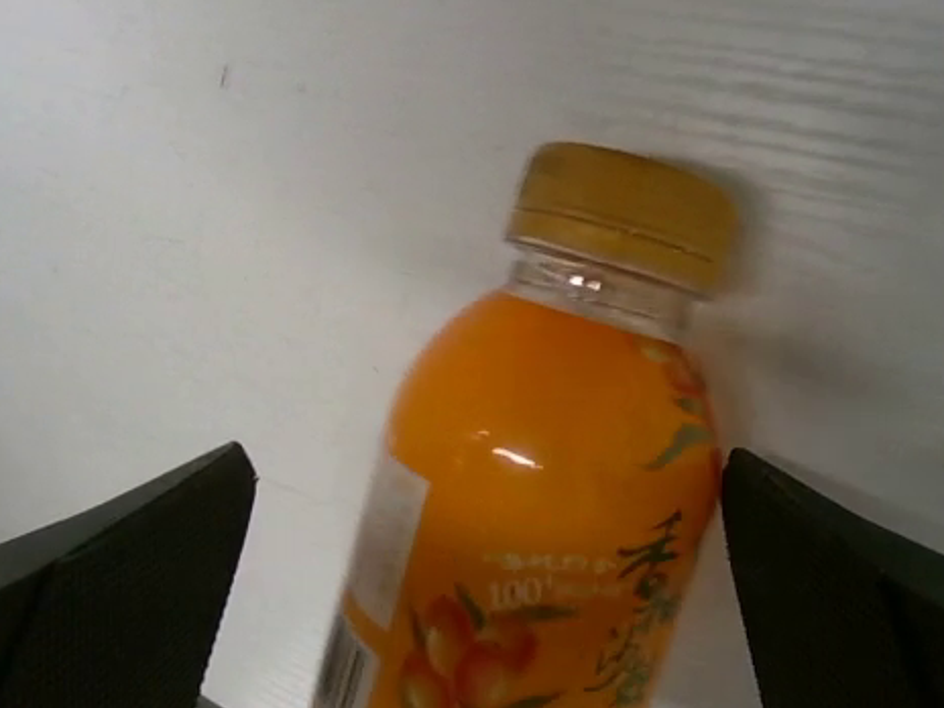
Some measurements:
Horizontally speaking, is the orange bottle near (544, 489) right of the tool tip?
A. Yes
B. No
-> A.
